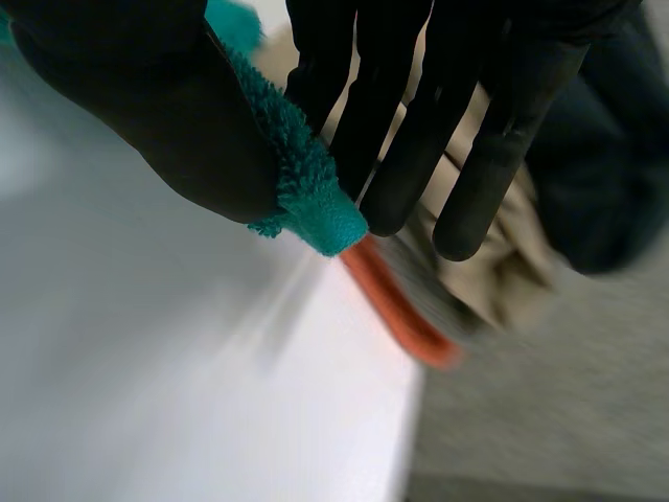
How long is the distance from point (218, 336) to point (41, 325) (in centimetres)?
6.9

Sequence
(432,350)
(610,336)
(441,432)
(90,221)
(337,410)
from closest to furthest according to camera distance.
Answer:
(90,221)
(337,410)
(432,350)
(610,336)
(441,432)

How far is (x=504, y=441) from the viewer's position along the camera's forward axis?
98.5 cm

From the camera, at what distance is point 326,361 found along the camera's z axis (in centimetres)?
23.3

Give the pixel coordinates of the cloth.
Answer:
(304,178)

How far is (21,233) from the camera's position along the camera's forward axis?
0.454ft

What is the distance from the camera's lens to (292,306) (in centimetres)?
22.9

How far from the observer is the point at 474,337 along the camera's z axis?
0.865 feet

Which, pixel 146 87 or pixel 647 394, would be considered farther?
pixel 647 394

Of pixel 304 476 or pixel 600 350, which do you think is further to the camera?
pixel 600 350

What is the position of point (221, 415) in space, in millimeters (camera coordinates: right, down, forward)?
(-45, 70, 170)

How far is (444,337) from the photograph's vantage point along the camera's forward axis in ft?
0.949

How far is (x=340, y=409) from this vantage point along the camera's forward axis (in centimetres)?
22.7

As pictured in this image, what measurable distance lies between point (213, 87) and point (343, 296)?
0.687 ft

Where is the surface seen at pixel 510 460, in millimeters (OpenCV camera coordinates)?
(446, 529, 1014)

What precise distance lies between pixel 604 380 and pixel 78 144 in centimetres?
95.3

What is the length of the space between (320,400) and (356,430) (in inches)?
1.30

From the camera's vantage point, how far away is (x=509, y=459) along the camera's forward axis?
101.3 cm
